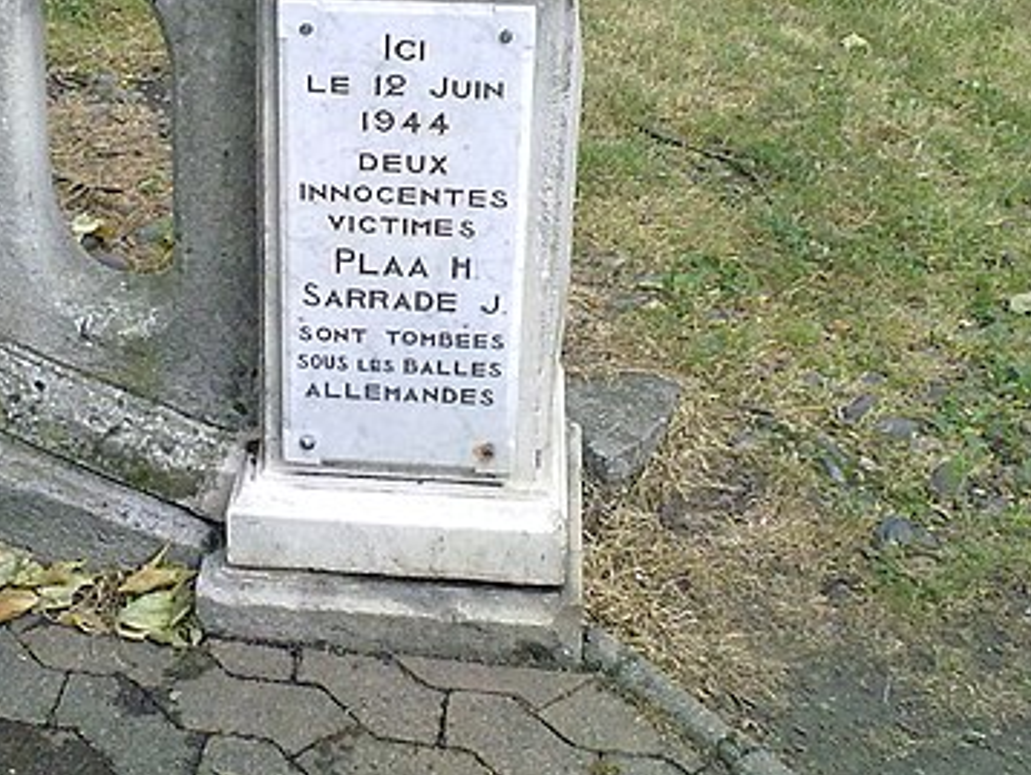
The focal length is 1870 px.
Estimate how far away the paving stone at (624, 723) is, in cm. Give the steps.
Edge pixels: (538, 709), (698, 760)
Physical span ≈ 26.7 cm
Span in the image = √((698 − 538)² + (760 − 709)²) = 168 px
Distance from the camera = focal length × physical span ÷ span in the image = 1870 × 26.7 ÷ 168 = 297.2 cm
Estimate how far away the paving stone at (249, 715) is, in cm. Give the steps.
Edge pixels: (169, 692), (342, 729)
Physical span ≈ 28.3 cm
Span in the image = √((342 − 169)² + (729 − 692)²) = 177 px
Distance from the camera = focal length × physical span ÷ span in the image = 1870 × 28.3 ÷ 177 = 299.0 cm
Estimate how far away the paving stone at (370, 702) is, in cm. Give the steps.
Edge pixels: (304, 651), (437, 736)
Physical span ≈ 25.6 cm
Span in the image = √((437 − 304)² + (736 − 651)²) = 158 px
Distance from the camera = focal length × physical span ÷ span in the image = 1870 × 25.6 ÷ 158 = 303.0 cm
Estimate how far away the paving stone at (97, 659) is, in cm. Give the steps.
Edge pixels: (14, 633), (179, 666)
Physical span ≈ 27.7 cm
Span in the image = √((179 − 14)² + (666 − 633)²) = 168 px
Distance from the camera = focal length × physical span ÷ span in the image = 1870 × 27.7 ÷ 168 = 308.3 cm
